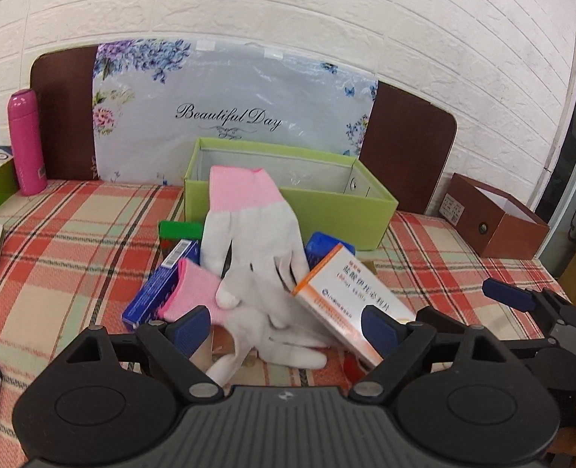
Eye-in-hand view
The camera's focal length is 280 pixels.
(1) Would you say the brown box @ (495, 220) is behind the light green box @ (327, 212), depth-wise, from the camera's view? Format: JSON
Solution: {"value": true}
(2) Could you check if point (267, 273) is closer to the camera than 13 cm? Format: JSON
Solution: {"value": false}
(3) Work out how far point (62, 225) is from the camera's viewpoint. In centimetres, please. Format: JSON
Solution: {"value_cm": 30.3}
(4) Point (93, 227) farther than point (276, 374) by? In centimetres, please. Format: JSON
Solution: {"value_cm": 9.3}
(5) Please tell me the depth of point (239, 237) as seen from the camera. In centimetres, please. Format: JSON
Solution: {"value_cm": 27.4}
